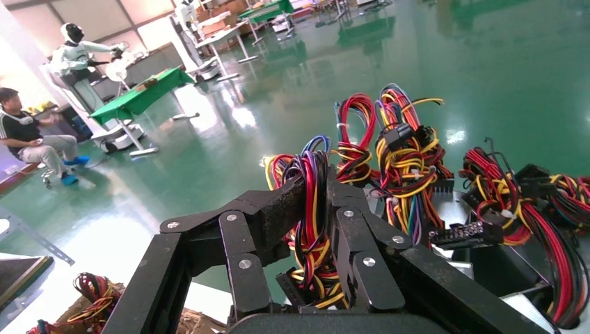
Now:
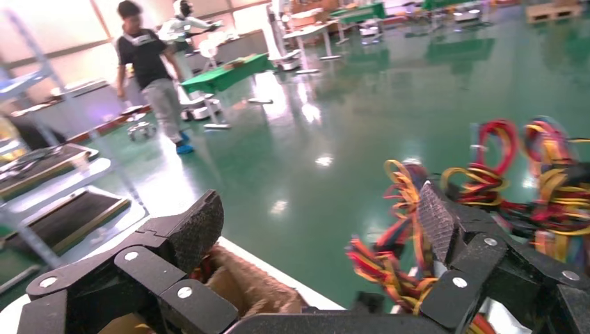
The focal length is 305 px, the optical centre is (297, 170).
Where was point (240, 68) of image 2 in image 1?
[154, 87]
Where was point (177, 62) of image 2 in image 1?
[81, 92]
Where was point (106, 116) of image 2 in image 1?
[8, 169]
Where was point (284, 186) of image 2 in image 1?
[227, 198]
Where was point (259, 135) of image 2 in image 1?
[191, 151]
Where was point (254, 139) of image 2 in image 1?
[187, 156]
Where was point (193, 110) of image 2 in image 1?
[114, 141]
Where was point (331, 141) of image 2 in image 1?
[267, 141]
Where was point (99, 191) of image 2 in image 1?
[10, 256]
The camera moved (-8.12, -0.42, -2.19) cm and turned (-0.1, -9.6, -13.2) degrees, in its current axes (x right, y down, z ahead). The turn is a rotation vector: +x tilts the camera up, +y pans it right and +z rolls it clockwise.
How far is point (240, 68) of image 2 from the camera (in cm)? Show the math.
Match in image 1: (154, 87)
Lens distortion: small
Without the rotation = (154, 87) rotated by (0.1, 9.6, 13.2) degrees = (233, 68)
Shift in x = 233 − 240 = -7 px, too small to triangulate
Estimated depth ≈ 381.2 cm
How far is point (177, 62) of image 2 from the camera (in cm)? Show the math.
Match in image 1: (81, 92)
Lens distortion: small
Without the rotation = (81, 92) rotated by (0.1, 9.6, 13.2) degrees = (170, 61)
Shift in x = 170 − 177 = -7 px, too small to triangulate
Estimated depth ≈ 412.6 cm
